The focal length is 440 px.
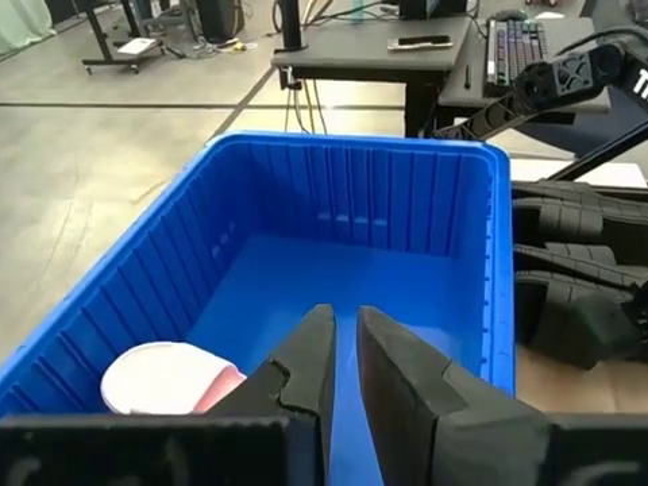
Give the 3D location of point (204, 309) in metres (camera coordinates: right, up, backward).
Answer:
(-0.186, -0.104, -0.672)

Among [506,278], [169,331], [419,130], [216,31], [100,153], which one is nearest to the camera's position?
[506,278]

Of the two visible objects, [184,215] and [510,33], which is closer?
[184,215]

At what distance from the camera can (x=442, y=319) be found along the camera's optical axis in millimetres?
624

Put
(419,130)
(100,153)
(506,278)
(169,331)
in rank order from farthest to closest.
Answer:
(100,153) → (419,130) → (169,331) → (506,278)

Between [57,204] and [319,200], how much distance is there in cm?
247.2

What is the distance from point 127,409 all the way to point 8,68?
578.1 cm

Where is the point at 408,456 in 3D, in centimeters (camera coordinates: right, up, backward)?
(1.3, -3.3, -6.7)

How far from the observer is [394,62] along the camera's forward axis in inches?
40.37

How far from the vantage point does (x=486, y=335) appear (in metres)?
0.39

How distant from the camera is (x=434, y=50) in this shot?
104.7 centimetres

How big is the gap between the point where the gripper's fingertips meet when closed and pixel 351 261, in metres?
0.62

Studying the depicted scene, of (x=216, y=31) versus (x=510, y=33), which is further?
(x=216, y=31)

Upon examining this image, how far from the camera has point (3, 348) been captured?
5.869 ft

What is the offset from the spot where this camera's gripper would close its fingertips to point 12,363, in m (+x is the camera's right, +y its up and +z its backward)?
(-0.290, -0.091, -0.274)

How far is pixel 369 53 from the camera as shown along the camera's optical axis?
107.1cm

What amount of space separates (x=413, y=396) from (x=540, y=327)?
560 millimetres

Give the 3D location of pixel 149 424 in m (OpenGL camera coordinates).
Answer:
(-0.014, -0.014, -0.034)

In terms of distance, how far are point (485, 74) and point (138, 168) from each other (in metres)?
2.36

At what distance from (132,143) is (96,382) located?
9.646 feet

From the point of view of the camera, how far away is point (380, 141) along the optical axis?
0.63m

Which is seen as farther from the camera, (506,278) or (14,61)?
(14,61)

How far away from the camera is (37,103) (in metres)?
3.83

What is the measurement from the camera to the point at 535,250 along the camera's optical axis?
1.904 ft

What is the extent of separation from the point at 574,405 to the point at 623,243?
0.26 meters

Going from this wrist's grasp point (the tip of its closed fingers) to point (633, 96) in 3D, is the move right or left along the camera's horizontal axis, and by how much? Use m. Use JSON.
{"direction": "right", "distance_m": 0.282}

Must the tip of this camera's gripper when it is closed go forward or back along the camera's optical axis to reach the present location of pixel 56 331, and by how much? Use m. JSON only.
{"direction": "forward", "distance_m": 0.312}
